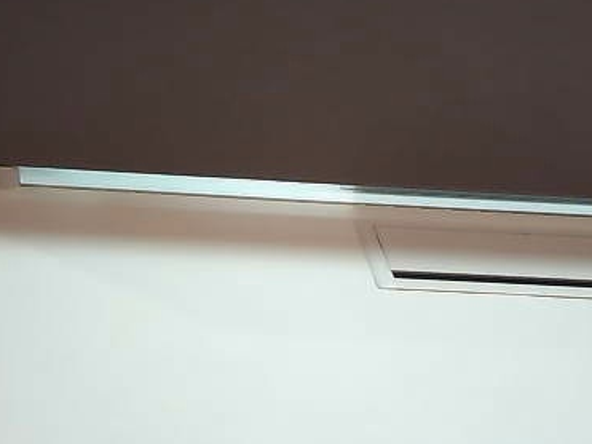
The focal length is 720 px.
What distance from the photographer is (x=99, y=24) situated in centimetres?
55.6

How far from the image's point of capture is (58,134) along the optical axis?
59.9 centimetres

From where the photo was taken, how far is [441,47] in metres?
0.583

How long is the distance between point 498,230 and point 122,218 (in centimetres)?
32.2

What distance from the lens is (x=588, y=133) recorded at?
630 mm

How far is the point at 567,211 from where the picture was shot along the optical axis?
68.6cm

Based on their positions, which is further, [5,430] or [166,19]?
[166,19]

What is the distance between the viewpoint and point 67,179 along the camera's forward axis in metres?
0.640

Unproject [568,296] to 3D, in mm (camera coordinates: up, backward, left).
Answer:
(-54, -535, -199)

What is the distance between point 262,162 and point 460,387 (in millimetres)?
280

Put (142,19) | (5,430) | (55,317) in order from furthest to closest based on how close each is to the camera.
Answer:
(142,19) > (55,317) > (5,430)

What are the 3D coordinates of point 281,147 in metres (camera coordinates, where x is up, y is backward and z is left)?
(0.063, -0.617, 0.012)

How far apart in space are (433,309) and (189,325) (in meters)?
0.169

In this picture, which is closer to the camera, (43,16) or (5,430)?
(5,430)

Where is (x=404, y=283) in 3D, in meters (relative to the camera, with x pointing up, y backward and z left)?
(-0.045, -0.531, -0.079)

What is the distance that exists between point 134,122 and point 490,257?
0.310 m

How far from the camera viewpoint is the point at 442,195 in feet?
2.200

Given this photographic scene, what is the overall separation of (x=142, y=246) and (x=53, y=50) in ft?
0.557

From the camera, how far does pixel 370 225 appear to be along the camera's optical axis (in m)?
0.620

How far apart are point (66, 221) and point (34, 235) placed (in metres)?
0.034

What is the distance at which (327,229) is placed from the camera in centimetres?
60.8

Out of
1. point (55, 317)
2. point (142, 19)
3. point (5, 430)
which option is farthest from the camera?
point (142, 19)

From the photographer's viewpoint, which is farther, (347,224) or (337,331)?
(347,224)
